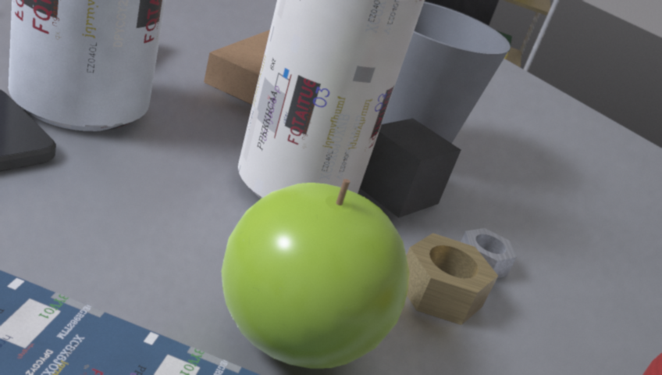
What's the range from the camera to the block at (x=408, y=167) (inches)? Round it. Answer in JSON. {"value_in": 15}
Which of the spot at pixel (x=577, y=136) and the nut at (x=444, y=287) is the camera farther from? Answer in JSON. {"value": "spot at pixel (x=577, y=136)"}
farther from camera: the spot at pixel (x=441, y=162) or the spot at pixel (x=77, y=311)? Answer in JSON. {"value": "spot at pixel (x=441, y=162)"}
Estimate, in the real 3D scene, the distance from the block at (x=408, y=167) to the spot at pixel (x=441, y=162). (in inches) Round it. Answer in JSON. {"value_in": 1}
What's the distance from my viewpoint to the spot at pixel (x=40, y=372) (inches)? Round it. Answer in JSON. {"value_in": 9}
